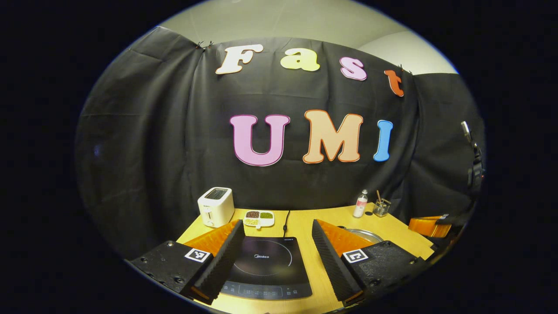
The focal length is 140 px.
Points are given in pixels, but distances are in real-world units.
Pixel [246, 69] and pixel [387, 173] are 1136 millimeters apart.
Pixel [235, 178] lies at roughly 711 millimeters from the camera.
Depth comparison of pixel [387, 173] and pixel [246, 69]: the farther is pixel [387, 173].
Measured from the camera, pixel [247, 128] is 661 millimeters away.
